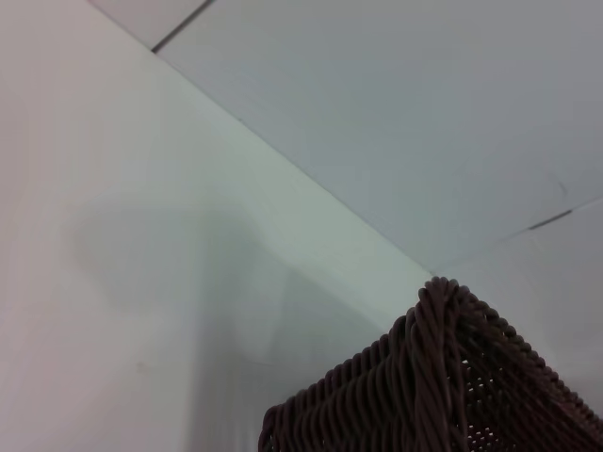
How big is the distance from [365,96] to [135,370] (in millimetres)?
262

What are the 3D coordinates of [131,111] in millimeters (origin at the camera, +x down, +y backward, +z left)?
(-71, -351, 99)

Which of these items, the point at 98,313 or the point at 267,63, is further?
the point at 267,63

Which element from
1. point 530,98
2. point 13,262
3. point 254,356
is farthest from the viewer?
point 530,98

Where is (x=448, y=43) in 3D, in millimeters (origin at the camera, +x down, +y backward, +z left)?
(-125, -391, -103)

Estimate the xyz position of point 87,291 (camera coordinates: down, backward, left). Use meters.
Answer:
(0.029, -0.262, 0.094)

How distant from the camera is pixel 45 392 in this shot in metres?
0.224

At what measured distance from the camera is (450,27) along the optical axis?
1.253ft

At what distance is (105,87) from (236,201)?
0.109 meters

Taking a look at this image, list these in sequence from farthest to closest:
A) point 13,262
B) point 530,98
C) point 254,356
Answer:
point 530,98
point 254,356
point 13,262

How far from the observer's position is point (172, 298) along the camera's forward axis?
0.301 metres

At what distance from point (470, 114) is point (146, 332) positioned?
0.296m

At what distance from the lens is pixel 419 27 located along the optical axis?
0.382 metres

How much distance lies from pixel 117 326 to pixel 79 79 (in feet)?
0.490

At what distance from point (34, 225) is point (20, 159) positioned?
0.035 m

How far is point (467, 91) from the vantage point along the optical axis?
1.388 feet

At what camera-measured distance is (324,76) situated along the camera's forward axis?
1.352 ft

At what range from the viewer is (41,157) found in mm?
279

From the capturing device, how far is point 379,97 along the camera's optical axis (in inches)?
16.80

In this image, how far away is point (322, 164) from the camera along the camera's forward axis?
0.481 meters

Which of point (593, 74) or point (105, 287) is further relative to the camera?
point (593, 74)

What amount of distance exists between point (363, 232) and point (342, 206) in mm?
32
